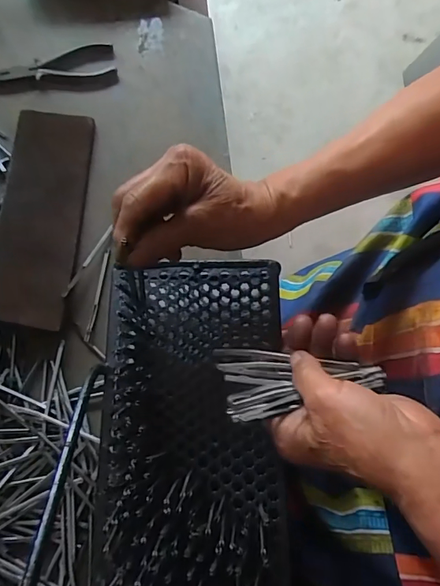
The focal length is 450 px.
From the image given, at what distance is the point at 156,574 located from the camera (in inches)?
11.39

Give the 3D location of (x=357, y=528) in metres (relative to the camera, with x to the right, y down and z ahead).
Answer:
(0.119, 0.204, 0.386)

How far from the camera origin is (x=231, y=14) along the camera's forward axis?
1.188 metres

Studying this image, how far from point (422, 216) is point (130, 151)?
327 mm

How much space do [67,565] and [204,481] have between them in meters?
0.166

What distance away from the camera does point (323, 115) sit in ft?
3.656

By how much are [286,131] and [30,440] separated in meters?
0.940

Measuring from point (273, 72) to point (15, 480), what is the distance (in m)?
1.096

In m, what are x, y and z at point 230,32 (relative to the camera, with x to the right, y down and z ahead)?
(0.026, -0.682, 1.166)

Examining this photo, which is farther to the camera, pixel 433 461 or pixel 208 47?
pixel 208 47

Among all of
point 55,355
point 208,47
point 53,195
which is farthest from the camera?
point 208,47

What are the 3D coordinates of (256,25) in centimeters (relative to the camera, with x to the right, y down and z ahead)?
(9.6, -71.1, 118.5)

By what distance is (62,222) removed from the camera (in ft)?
1.597

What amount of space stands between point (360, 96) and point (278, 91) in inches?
8.03

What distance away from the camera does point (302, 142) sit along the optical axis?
109.6 cm

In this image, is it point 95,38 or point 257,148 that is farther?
point 257,148

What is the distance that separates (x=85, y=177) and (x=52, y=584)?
1.343 ft

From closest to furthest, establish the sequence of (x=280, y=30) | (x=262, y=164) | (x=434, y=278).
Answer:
(x=434, y=278) → (x=262, y=164) → (x=280, y=30)

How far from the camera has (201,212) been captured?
29.8cm

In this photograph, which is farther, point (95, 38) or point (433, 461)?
point (95, 38)

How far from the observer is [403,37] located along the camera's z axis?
1181mm

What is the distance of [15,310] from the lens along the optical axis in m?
0.439

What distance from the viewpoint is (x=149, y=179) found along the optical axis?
293 mm
